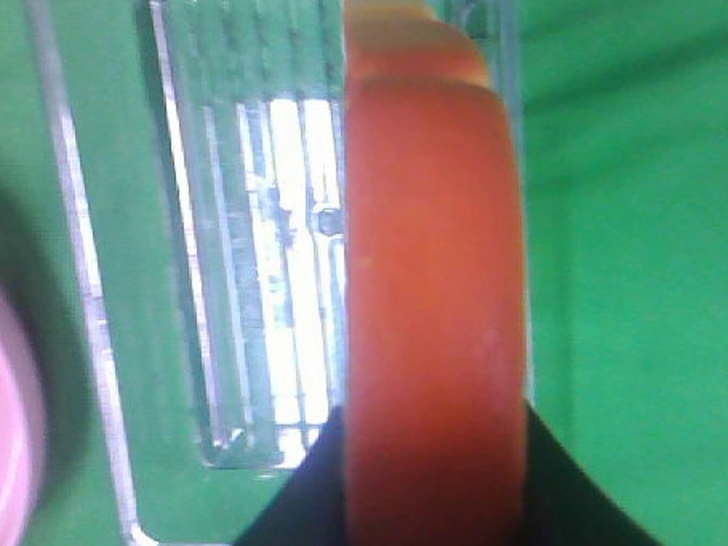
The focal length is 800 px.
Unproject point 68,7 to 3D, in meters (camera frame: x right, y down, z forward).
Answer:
(-0.099, -0.089, 0.276)

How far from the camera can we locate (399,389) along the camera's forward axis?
0.08 meters

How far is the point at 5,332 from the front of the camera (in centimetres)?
28.3

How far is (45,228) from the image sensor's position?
298 millimetres

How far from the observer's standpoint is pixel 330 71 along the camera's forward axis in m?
0.27

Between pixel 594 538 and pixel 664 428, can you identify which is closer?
pixel 594 538

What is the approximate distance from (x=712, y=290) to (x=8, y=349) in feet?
0.78

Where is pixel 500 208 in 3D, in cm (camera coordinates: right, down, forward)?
(1.4, -0.7, 8.2)

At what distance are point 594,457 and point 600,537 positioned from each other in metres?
0.22

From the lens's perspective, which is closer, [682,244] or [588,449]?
[682,244]

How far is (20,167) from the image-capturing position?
0.964ft

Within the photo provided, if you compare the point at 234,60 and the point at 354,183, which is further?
the point at 234,60

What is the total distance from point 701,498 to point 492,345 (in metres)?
0.24

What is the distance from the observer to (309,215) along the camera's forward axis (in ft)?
0.92

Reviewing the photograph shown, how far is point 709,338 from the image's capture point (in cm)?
26.7

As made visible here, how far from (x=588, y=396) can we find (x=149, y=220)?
0.17m

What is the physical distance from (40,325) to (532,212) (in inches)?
7.31

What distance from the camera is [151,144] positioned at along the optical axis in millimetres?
284

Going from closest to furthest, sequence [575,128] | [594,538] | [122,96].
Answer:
[594,538]
[575,128]
[122,96]

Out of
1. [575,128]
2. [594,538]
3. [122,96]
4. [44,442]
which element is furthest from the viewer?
[44,442]

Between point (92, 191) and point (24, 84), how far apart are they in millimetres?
42

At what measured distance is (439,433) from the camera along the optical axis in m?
0.08

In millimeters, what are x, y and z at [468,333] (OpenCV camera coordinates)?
(10, 6, 79)
